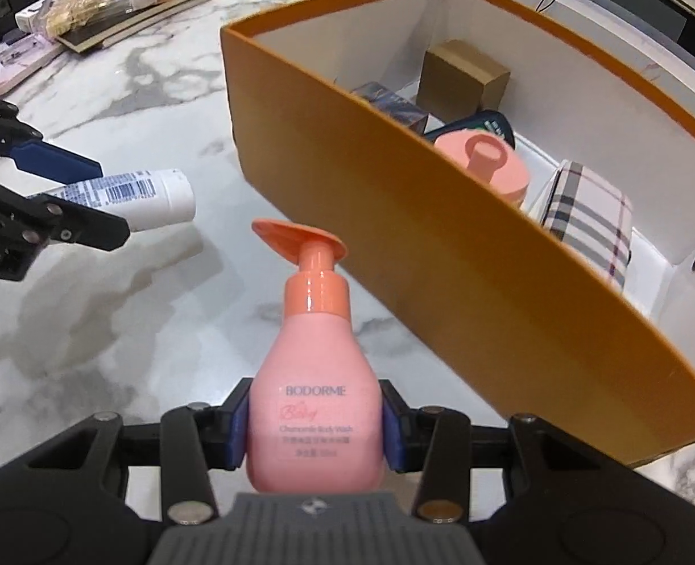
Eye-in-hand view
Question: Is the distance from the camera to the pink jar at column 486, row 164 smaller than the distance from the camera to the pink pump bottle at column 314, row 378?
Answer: No

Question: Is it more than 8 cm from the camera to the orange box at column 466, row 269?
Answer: Yes

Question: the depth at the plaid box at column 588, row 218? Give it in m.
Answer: I'd say 0.219 m.

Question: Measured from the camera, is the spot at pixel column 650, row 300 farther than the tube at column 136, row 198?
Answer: Yes

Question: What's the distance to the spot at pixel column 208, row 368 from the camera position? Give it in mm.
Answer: 212 mm or so.

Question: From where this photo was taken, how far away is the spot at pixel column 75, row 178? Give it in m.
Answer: It's about 0.190 m away.

